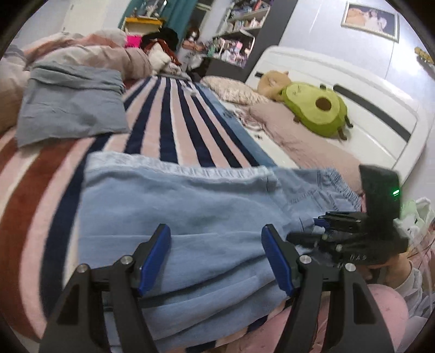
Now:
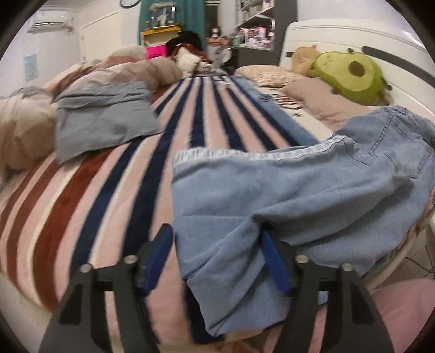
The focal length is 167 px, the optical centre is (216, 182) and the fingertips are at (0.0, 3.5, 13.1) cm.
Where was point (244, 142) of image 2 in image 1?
[213, 159]
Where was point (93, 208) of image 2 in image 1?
[58, 212]
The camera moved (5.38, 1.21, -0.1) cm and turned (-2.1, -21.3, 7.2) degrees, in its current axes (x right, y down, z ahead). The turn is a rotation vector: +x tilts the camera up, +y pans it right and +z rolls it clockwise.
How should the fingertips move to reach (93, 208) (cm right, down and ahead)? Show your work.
Match in image 1: (58, 212)
Lens distortion: too large to triangulate
Depth by eye ≈ 19.0 cm
Right of the camera ≈ -17.6 cm
Down from the camera ≈ 3.7 cm
Offset = (right, down, depth) - fingertips = (-17.6, 3.7, 19.0) - (0.0, 3.5, 13.1) = (-17.6, 0.2, 5.9) cm
Between the fingers? no
